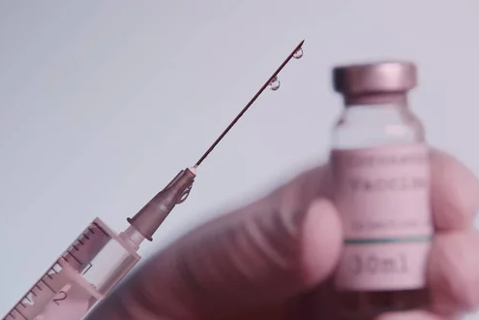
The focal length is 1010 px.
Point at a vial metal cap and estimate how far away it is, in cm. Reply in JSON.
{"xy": [374, 78], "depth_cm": 23.8}
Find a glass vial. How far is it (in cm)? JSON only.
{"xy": [381, 190], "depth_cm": 23.2}
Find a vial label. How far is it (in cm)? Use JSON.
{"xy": [383, 217], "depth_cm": 23.2}
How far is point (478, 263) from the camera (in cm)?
27.3
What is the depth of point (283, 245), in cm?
26.3
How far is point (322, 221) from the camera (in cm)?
25.2
